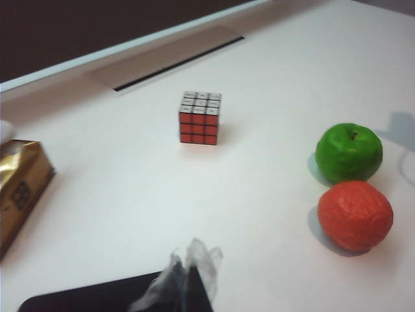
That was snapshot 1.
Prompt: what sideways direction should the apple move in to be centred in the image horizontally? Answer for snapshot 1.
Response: left

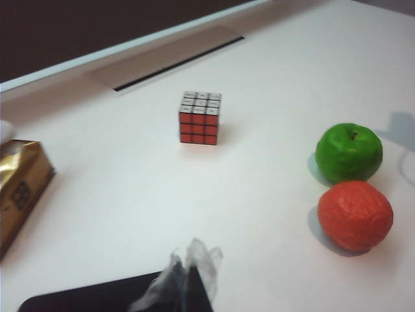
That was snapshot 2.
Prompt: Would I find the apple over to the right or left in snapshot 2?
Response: right

